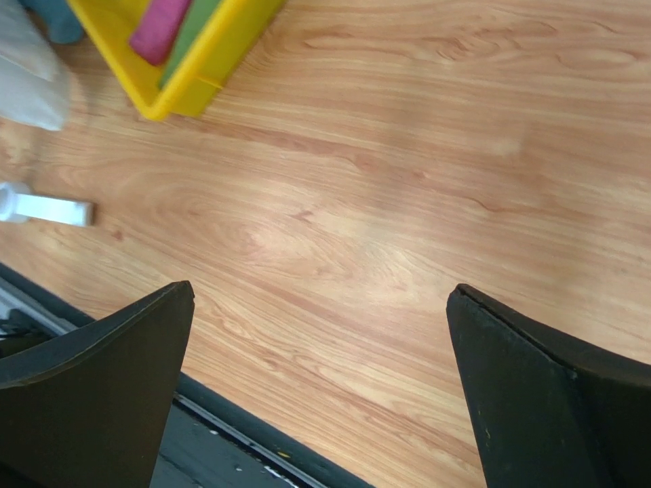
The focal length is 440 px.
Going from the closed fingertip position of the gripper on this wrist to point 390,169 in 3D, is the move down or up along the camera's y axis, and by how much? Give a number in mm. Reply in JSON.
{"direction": "up", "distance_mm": 78}

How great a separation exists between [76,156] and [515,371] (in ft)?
2.020

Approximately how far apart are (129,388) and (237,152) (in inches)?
14.13

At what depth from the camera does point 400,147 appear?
356 millimetres

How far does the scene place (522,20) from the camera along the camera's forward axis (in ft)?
1.021

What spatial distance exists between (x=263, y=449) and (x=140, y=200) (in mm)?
308

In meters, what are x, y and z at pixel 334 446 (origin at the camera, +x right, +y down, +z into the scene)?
(0.008, 0.180, 0.386)

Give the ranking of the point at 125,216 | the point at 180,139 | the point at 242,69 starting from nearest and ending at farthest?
the point at 242,69, the point at 180,139, the point at 125,216

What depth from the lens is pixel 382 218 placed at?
1.192 feet

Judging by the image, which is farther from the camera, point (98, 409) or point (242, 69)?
point (242, 69)

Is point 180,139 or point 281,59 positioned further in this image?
point 180,139

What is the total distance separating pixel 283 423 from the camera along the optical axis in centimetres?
41.3

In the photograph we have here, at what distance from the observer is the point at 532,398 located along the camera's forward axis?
89mm

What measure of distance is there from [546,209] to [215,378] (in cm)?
34.8

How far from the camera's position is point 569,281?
0.299 m

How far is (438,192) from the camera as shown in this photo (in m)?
0.341

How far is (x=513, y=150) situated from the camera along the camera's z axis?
31.5 cm

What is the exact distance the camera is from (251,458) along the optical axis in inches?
16.90

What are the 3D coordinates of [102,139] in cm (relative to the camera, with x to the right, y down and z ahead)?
(-28.0, -13.1, 54.0)

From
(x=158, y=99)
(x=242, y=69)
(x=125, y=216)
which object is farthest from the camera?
(x=125, y=216)

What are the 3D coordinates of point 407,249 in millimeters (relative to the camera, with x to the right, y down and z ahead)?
(66, 4, 353)

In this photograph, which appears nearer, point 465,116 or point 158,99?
point 465,116

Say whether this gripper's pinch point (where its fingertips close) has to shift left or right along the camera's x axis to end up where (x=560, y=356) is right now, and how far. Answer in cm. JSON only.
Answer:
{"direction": "right", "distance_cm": 4.8}

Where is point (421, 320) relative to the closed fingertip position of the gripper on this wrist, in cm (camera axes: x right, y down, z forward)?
(7.9, 4.4, 19.9)

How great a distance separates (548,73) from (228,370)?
1.254 feet

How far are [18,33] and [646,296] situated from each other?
660mm

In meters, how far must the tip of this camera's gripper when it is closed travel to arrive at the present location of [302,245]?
0.252
